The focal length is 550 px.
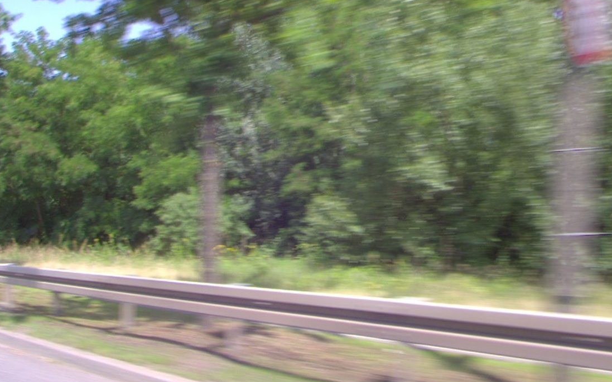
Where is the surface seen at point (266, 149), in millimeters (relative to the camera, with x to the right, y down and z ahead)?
(-1419, -1401, 19574)

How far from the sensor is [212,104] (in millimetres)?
6575

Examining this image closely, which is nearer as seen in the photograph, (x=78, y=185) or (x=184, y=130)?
(x=184, y=130)

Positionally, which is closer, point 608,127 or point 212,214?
point 212,214

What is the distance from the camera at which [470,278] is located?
9.66 meters

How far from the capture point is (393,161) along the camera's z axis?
530 inches

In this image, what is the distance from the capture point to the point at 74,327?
711 centimetres

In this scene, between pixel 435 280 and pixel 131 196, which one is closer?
pixel 435 280

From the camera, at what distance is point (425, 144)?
10.8 meters

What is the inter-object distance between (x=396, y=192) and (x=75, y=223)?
51.1ft

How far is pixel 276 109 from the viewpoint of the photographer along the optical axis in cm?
1925

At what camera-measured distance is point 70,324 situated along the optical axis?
7367mm

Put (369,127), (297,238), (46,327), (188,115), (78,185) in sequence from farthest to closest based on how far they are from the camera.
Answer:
(78,185) > (297,238) > (369,127) > (46,327) > (188,115)

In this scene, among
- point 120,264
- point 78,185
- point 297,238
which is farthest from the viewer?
point 78,185

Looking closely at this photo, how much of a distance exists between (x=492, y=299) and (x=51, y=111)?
20378 mm

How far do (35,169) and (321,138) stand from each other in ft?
41.8

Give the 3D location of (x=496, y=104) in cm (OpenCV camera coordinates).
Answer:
(351, -153, 1039)

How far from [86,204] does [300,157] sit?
10.4 m

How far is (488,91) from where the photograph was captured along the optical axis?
958cm

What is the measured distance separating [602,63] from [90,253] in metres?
17.8

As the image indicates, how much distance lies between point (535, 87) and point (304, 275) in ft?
18.7

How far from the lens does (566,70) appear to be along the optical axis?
13.5 feet

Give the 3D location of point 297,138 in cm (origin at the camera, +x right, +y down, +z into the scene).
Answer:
(-29, -160, 1764)
